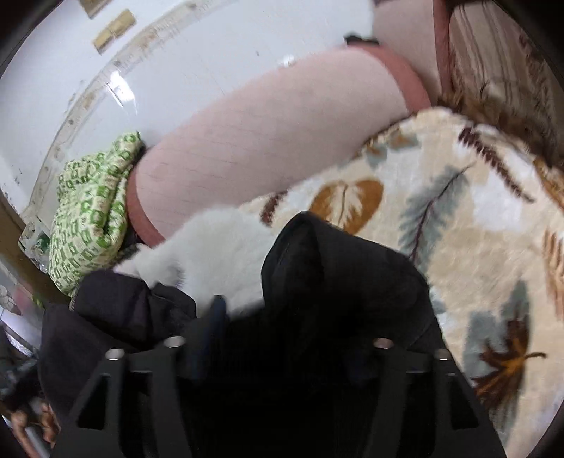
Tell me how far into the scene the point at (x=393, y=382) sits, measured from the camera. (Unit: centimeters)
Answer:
5.5 centimeters.
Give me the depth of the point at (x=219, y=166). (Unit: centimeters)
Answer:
39.1 centimeters.
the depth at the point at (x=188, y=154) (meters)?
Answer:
0.394 meters.
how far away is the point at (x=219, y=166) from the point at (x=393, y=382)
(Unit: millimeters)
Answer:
418 millimeters.
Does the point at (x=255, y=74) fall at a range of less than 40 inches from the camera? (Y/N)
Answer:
Y.
